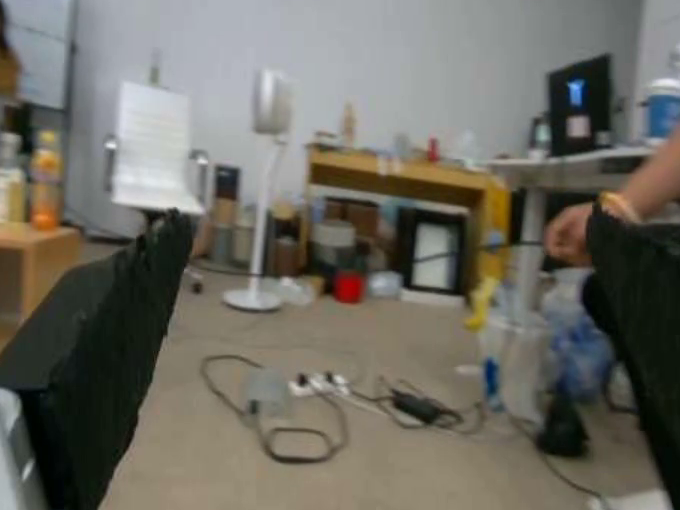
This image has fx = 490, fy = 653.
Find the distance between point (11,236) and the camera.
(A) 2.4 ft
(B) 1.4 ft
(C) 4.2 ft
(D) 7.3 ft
(C) 4.2 ft
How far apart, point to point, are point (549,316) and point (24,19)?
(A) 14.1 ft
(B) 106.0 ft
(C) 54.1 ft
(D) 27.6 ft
(A) 14.1 ft
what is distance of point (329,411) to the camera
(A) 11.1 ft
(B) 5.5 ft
(B) 5.5 ft
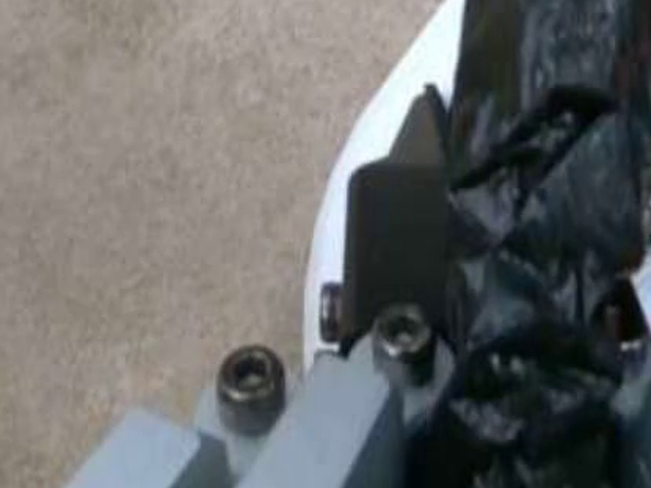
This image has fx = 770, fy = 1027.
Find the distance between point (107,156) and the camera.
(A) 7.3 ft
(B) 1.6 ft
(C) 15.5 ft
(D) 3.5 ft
(B) 1.6 ft
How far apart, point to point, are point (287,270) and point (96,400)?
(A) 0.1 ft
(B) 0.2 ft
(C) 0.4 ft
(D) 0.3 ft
(C) 0.4 ft
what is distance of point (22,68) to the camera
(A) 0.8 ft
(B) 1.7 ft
(B) 1.7 ft
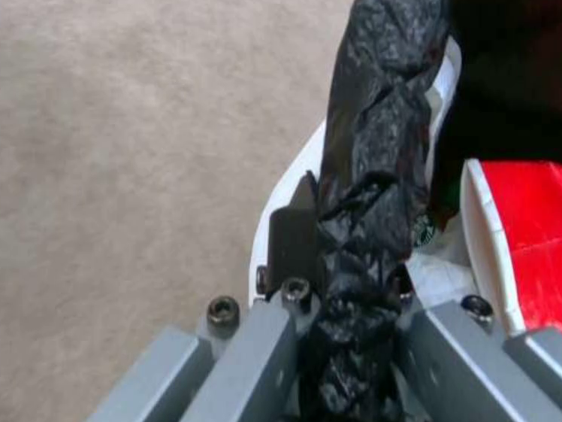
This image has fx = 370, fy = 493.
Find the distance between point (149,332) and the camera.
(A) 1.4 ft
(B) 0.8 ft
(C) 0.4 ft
(A) 1.4 ft
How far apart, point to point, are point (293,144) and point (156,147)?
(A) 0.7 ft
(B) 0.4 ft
(A) 0.7 ft
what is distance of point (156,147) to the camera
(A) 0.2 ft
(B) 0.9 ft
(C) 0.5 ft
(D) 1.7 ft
(D) 1.7 ft
